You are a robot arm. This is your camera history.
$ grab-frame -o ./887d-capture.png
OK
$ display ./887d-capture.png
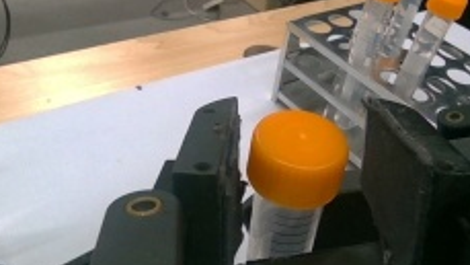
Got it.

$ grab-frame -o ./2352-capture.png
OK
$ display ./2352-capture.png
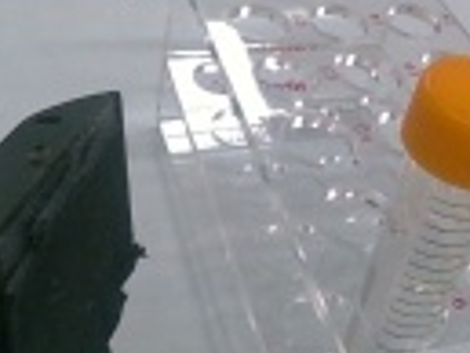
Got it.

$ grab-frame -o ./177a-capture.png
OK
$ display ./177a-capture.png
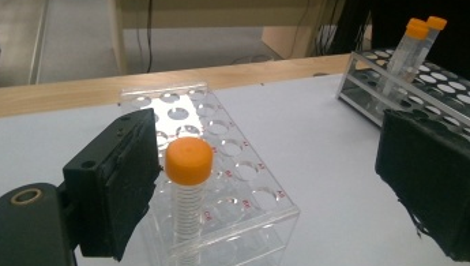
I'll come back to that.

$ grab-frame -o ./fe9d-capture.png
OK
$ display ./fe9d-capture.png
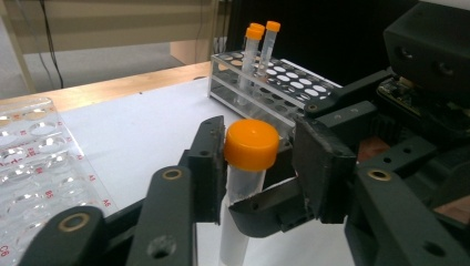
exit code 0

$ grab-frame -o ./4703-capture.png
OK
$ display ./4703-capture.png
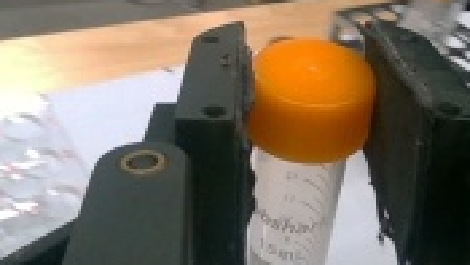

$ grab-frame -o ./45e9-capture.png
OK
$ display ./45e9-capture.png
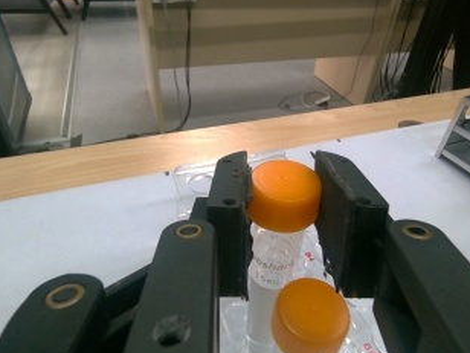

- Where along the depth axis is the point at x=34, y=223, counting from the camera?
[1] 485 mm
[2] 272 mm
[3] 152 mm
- 2
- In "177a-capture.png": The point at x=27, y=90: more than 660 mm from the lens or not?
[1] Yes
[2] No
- 2
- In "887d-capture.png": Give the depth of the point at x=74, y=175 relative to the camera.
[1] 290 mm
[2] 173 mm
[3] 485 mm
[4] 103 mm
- 1
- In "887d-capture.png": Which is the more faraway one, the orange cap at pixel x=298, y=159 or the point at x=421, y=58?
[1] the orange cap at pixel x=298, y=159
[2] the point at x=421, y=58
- 2
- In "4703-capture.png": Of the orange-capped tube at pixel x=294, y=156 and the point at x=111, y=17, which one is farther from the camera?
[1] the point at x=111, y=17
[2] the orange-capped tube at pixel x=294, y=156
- 1
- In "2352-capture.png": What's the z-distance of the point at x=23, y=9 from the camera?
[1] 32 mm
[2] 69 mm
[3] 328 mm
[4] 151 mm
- 3
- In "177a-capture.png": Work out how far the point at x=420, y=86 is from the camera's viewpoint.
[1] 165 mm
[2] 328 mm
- 2
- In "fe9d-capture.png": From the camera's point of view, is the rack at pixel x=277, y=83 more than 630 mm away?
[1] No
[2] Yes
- 1
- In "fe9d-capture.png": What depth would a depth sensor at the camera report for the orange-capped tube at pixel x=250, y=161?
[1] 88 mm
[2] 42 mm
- 1
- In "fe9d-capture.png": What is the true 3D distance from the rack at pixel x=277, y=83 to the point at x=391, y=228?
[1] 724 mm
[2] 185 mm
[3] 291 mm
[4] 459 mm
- 3
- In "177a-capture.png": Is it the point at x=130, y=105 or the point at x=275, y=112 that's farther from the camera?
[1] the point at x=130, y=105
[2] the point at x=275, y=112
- 2
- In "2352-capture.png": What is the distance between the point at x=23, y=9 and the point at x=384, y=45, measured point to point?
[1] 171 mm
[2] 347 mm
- 1
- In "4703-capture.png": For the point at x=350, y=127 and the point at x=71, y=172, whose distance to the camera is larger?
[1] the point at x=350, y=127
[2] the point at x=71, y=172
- 2
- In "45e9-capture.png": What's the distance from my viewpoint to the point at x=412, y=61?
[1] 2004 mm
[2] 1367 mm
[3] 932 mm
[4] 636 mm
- 2
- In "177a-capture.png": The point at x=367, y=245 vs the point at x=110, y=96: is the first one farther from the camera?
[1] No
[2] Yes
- 1
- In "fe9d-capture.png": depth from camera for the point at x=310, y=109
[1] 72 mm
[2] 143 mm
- 2
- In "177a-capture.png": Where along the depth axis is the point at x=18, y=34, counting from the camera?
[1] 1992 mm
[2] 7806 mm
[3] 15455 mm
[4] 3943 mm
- 1
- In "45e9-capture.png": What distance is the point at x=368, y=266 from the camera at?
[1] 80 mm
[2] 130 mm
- 1
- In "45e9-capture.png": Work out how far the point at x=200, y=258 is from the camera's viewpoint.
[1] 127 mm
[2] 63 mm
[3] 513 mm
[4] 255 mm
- 2
